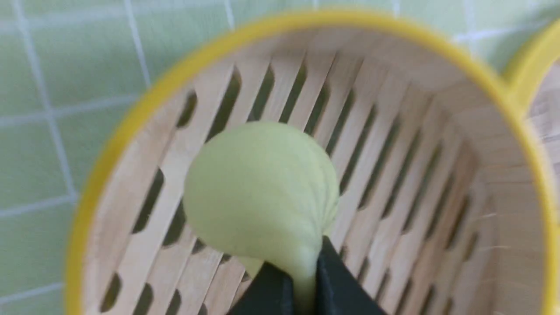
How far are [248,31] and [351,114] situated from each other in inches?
3.12

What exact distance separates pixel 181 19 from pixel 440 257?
8.70 inches

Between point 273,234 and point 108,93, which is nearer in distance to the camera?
point 273,234

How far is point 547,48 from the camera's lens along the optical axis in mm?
277

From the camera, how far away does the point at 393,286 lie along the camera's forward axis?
0.796 feet

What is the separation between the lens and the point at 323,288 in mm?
87

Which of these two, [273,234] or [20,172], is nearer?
[273,234]

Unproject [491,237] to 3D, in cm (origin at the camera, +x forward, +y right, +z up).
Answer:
(26.6, 14.0, -5.0)

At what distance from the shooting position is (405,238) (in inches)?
9.78

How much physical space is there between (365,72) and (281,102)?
0.192 ft

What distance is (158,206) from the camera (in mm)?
202

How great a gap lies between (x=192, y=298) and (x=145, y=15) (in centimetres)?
16.5

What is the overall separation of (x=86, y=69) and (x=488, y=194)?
0.872ft

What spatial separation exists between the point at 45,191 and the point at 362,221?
184 millimetres

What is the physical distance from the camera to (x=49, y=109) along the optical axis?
225 mm

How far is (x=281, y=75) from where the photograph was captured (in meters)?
0.222

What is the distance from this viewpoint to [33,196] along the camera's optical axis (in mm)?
223

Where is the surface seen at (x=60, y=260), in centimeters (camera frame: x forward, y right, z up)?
(22.5, -12.6, -5.6)

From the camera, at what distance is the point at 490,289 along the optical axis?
263 mm

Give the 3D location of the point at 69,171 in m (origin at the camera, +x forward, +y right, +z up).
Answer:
(0.227, -0.122, -0.005)

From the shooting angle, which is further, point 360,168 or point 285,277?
point 360,168
